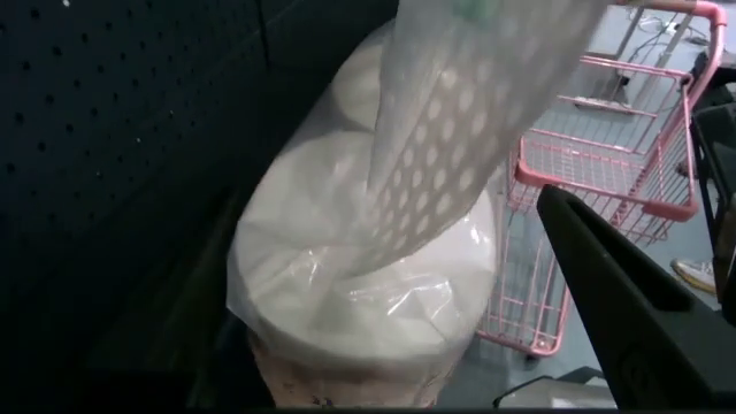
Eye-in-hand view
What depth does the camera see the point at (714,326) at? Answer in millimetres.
The point at (714,326) sits about 71mm away.
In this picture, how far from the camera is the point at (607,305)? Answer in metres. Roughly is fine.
0.08m from the camera.
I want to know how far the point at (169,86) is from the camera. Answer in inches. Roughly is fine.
The point at (169,86) sits about 15in away.
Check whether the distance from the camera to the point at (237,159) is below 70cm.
Yes.
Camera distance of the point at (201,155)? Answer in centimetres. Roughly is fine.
About 40cm.
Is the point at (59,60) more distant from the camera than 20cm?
Yes.
